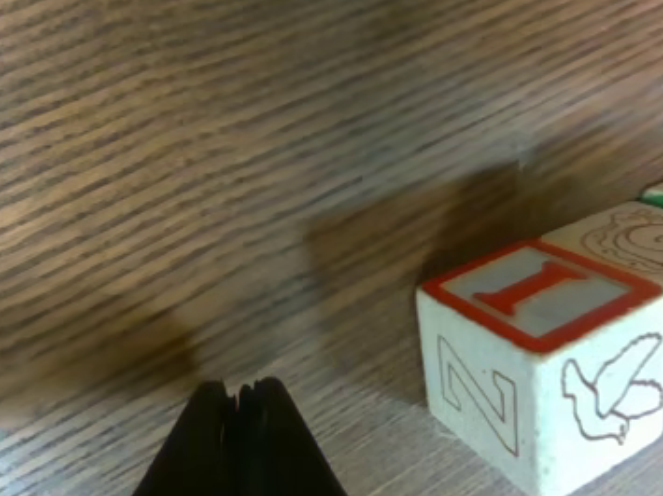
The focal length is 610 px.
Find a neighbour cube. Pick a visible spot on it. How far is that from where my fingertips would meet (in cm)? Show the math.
Where the fingertips would meet: at (237, 411), depth ≈ 9.5 cm
Neighbour cube: at (544, 323), depth ≈ 9.7 cm
Ahead = object depth - fingertip depth = 9.7 - 9.5 = 0.2 cm
Right of the fingertips ≈ 4.9 cm
Down from the fingertips ≈ -1.3 cm
Distance = √(ahead² + right² + down²) = √(0.2² + 4.9² + (-1.3)²) = 5.1 cm
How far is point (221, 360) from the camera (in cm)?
10.4
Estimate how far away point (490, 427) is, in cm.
10.6
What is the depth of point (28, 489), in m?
0.096
